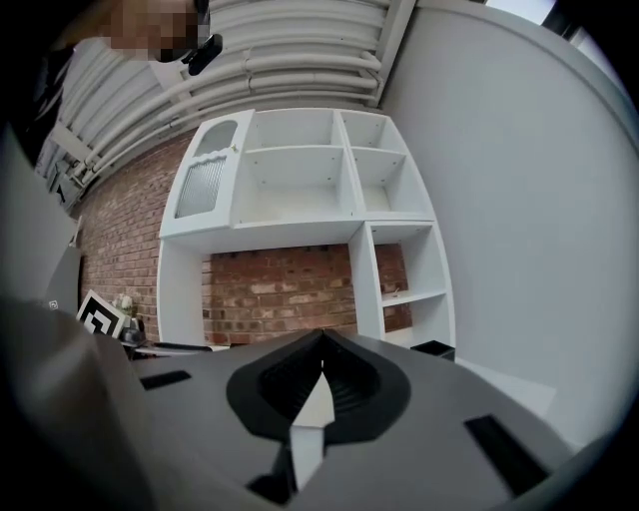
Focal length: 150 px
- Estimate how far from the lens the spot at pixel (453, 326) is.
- 15.4 inches
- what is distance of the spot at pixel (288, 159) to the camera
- 21.3 inches
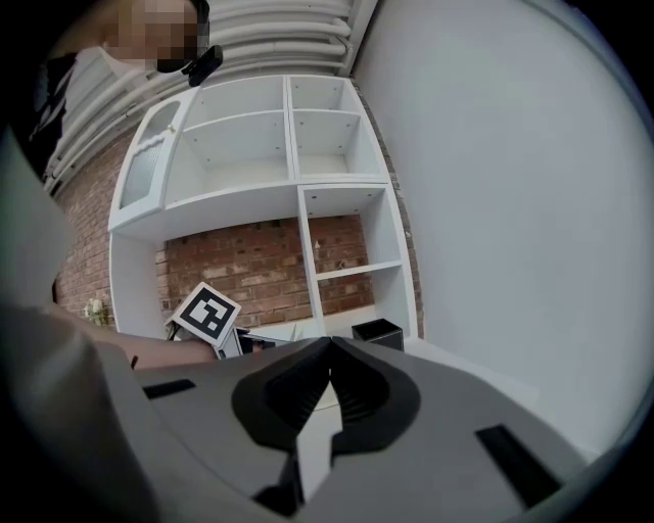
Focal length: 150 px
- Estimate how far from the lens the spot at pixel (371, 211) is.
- 21.6 inches
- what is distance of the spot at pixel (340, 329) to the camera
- 23.8 inches
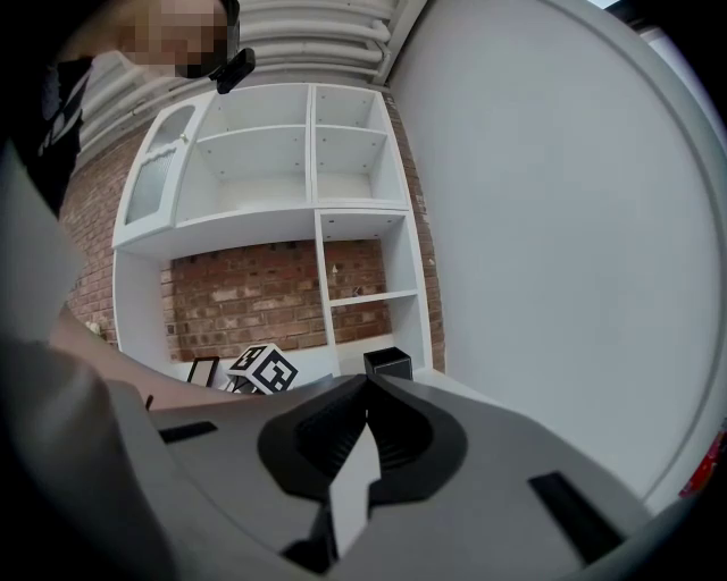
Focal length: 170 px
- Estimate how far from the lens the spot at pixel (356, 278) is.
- 29.6 inches
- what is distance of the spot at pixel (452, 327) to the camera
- 31.2 inches
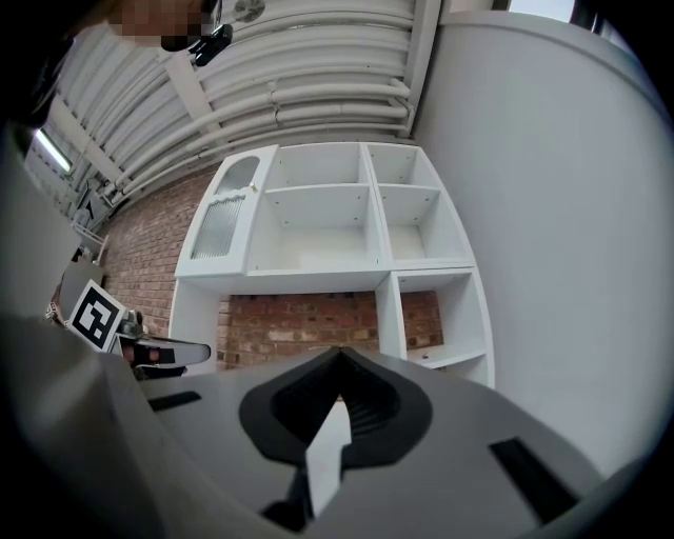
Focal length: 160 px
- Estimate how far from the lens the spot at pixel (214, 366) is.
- 20.3 inches
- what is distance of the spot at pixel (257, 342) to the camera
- 24.7 inches
